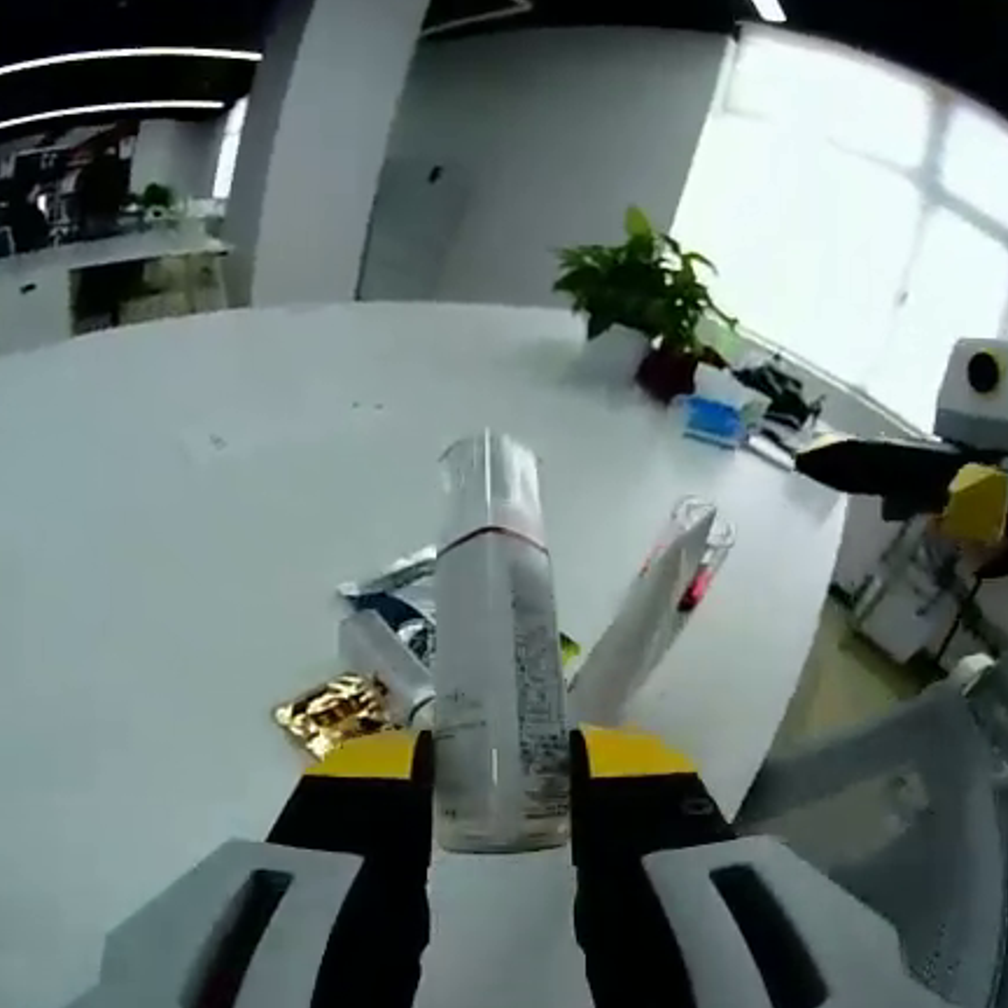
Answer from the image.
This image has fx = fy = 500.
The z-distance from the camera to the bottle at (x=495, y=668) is 11 cm.
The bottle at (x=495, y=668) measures 3 cm across.
